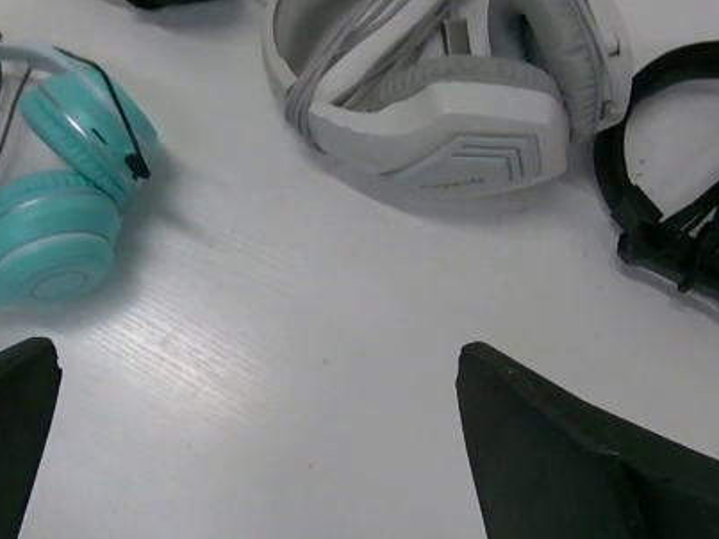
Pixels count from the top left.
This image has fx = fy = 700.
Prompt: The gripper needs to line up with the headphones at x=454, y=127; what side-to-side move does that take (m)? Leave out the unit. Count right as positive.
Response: +0.096

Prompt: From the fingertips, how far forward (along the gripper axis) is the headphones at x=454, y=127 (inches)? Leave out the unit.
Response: 8.4

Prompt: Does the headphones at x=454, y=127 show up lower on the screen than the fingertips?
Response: no

